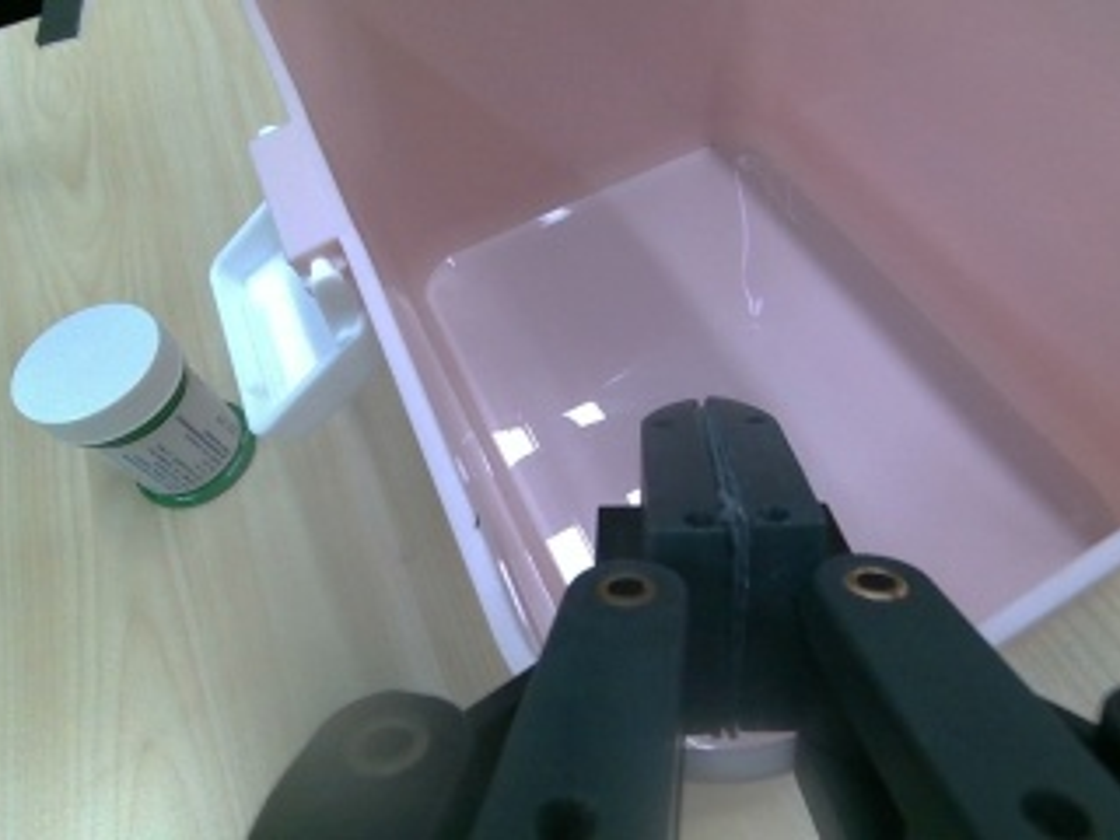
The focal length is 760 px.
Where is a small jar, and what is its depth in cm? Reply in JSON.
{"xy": [103, 386], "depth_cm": 20.0}
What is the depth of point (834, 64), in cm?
24.1
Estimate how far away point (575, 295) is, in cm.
26.7
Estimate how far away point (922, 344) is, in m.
0.241
